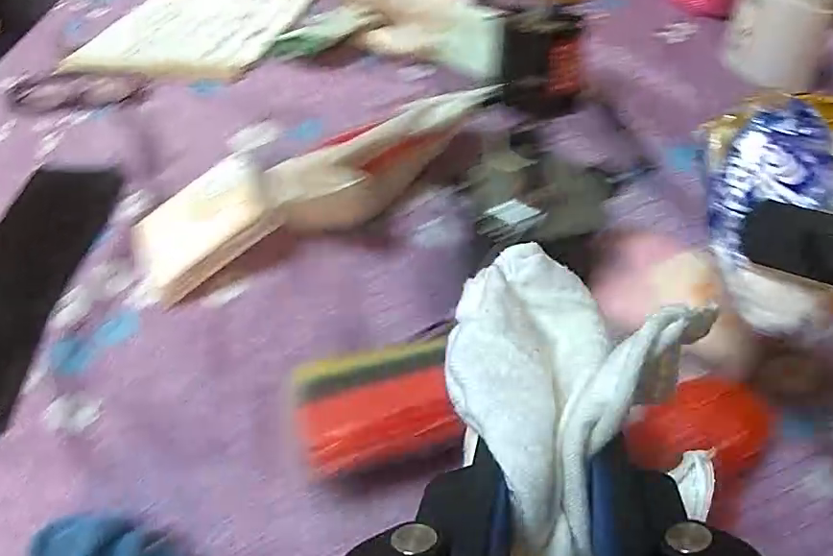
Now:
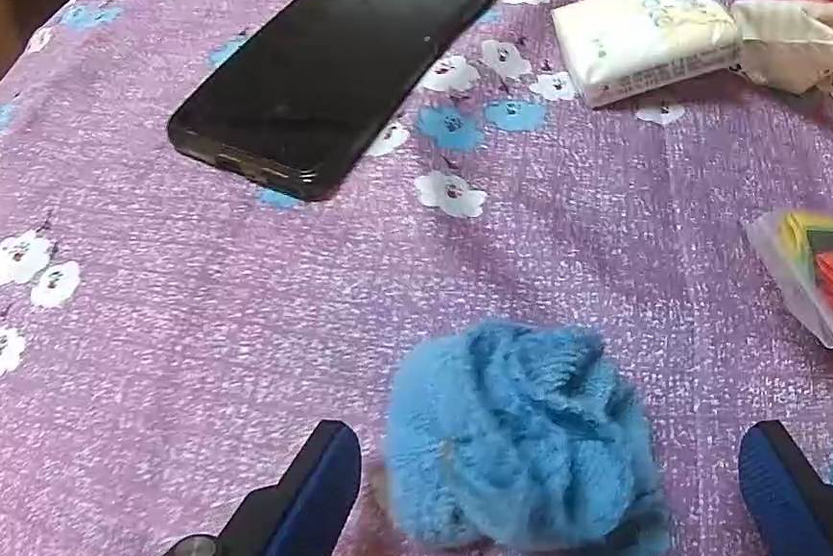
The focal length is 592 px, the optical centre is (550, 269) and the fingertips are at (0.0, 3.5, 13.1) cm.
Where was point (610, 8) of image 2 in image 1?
[181, 205]
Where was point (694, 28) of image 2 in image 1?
[228, 213]
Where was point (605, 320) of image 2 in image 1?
[168, 489]
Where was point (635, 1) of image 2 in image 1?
[197, 194]
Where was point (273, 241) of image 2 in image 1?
out of view
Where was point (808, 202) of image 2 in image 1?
[346, 338]
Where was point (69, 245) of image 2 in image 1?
out of view
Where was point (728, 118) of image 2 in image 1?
[286, 276]
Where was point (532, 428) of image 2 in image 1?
out of view
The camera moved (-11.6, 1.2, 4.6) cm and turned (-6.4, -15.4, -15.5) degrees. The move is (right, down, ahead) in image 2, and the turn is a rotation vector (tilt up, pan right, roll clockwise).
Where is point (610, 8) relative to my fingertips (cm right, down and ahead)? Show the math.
In image 1: (181, 205)
Lens distortion: too large to triangulate
Depth ≈ 21.6 cm
Right of the camera ≈ 2.4 cm
Down from the camera ≈ -10.3 cm
Offset = (right, down, depth) − fingertips = (2.4, -10.3, 21.6) − (0.0, 3.5, 13.1) = (2.4, -13.8, 8.5) cm
Between the fingers? no
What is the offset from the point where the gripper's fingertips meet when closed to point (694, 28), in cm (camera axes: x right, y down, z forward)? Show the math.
In image 1: (228, 213)
Lens distortion: too large to triangulate
Depth ≈ 20.3 cm
Right of the camera ≈ 5.4 cm
Down from the camera ≈ -9.0 cm
Offset = (right, down, depth) − fingertips = (5.4, -9.0, 20.3) − (0.0, 3.5, 13.1) = (5.4, -12.5, 7.2) cm
Between the fingers? no
